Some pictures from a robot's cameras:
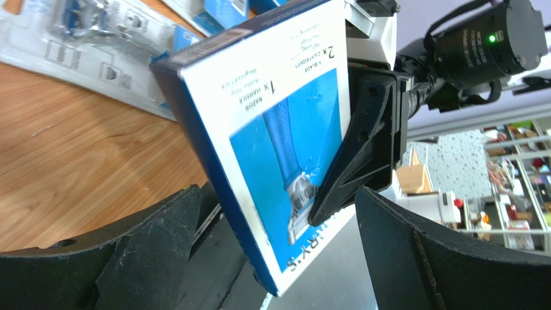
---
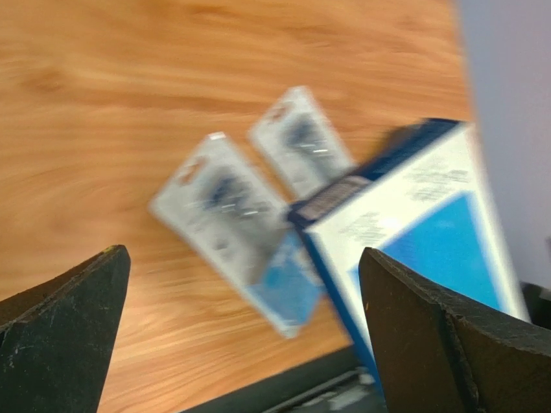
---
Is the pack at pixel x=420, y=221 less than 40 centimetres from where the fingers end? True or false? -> True
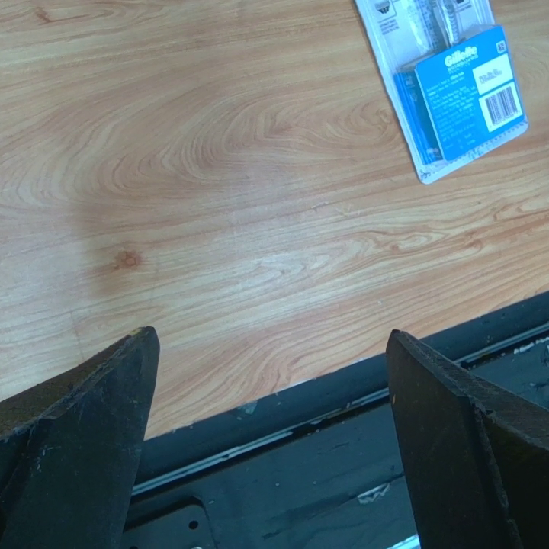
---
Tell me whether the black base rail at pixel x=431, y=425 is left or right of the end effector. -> It's right for the black base rail at pixel x=431, y=425.
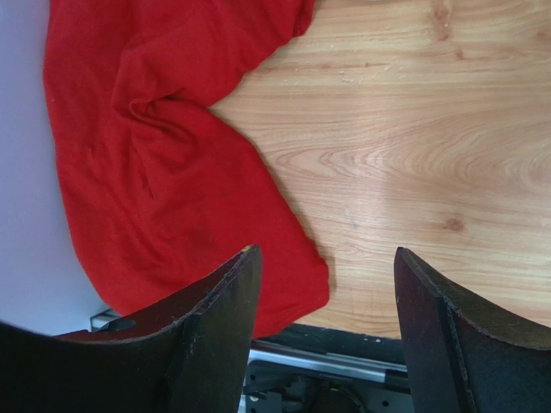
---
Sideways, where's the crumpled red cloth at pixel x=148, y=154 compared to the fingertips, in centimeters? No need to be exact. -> 17 centimetres left or so.
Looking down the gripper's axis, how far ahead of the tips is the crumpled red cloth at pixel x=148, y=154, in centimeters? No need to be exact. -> Looks like 18 centimetres.
